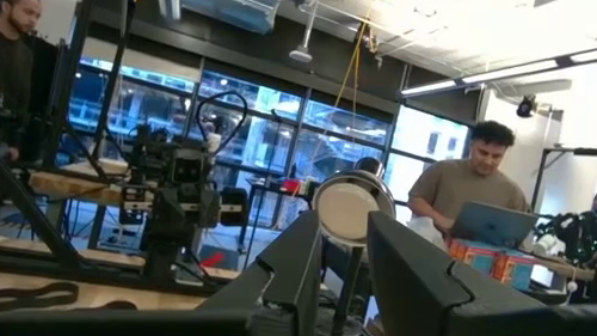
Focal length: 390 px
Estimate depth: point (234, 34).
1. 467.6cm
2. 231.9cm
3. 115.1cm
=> 1
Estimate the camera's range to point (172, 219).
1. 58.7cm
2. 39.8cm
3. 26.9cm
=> 1
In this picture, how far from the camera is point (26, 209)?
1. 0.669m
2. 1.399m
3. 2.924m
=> 1
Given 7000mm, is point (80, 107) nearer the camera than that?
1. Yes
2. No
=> 1
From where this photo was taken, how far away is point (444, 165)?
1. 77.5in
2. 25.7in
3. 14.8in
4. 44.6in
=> 1
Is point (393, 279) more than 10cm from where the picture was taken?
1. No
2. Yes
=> 1
